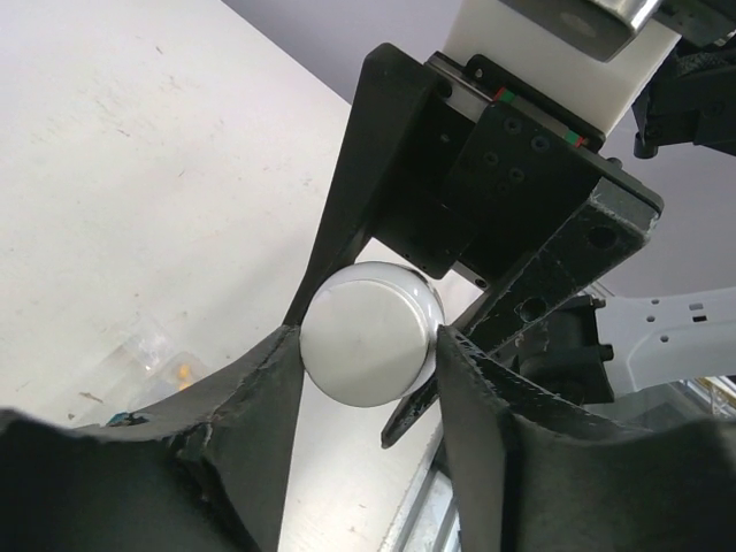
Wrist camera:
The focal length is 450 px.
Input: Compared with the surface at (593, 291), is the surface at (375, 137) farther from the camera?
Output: no
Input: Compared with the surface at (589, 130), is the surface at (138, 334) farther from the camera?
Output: yes
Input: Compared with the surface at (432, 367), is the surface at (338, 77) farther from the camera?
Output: yes
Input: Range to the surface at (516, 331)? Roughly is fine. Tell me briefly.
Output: About 6 inches from the camera.
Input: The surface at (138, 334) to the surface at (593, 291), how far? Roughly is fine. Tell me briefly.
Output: That's roughly 23 inches.
